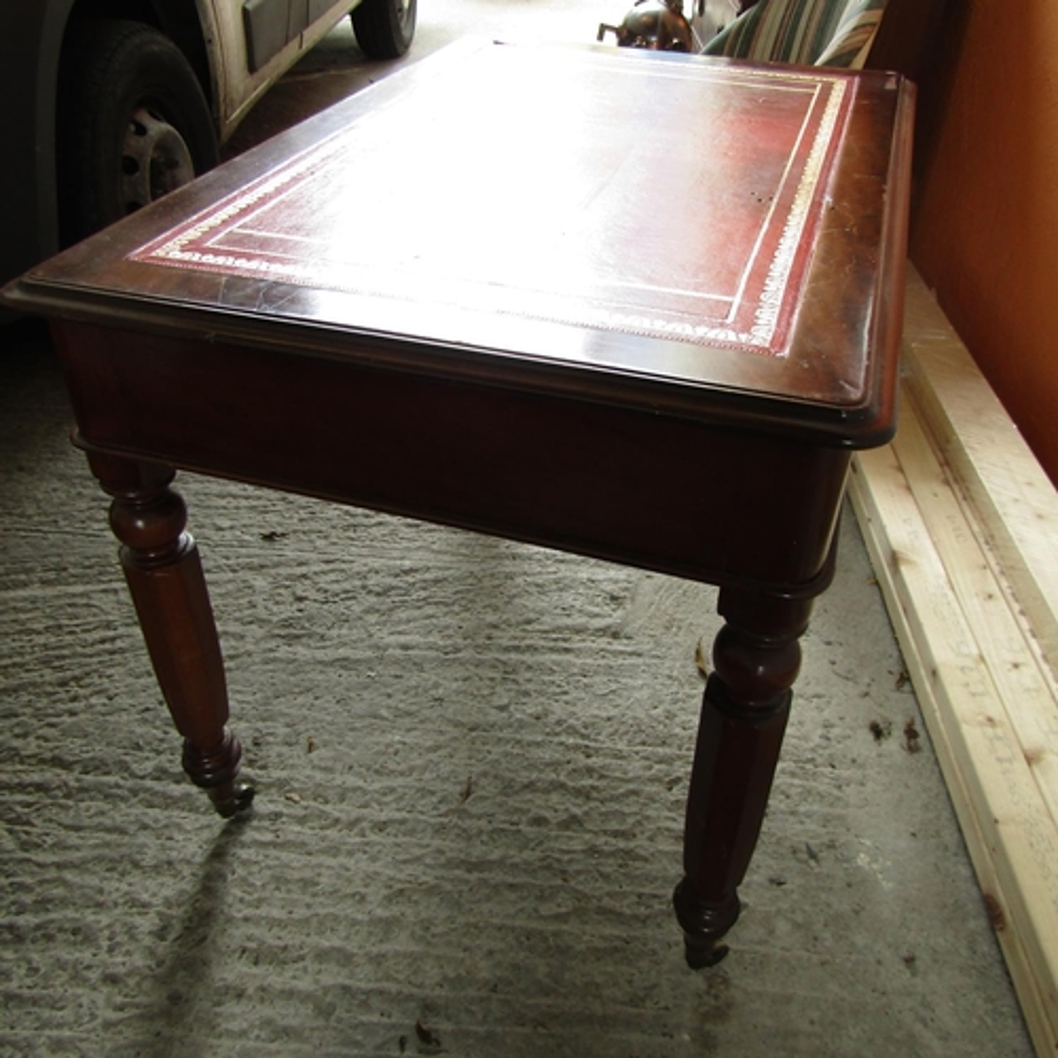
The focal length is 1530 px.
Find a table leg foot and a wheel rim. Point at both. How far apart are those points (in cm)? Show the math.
Table leg foot: at (737, 758), depth ≈ 256.0 cm
Wheel rim: at (153, 159), depth ≈ 442.8 cm
Gap in the image plane ≈ 204.8 cm
Depth gap = 442.8 - 256.0 = 186.8 cm
Straight-line distance = sqrt(gap in the image plane^2 + depth gap^2) = sqrt(204.8^2 + 186.8^2) = 277.2 cm
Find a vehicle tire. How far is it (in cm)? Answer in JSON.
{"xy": [125, 123], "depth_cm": 419.4}
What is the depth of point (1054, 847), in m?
2.959
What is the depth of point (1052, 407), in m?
3.726
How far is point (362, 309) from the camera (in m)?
2.368
